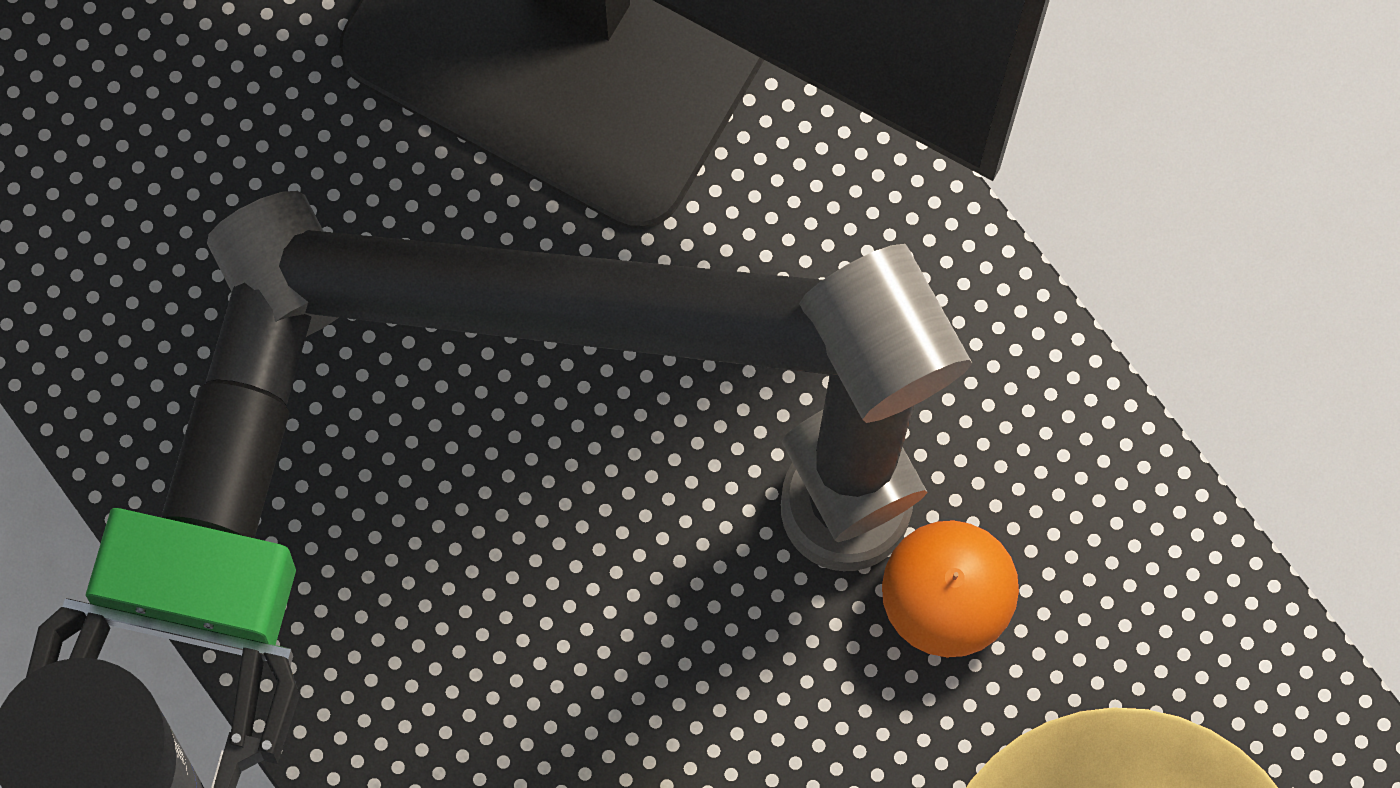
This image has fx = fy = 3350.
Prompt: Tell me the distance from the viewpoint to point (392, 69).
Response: ~6.3 ft

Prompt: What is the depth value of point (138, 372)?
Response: ~6.2 ft

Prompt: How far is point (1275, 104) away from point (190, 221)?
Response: ~3.4 ft

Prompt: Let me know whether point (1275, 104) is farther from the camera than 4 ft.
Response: yes

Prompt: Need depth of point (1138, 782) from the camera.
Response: ~6.0 ft

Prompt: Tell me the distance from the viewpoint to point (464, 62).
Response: ~6.3 ft

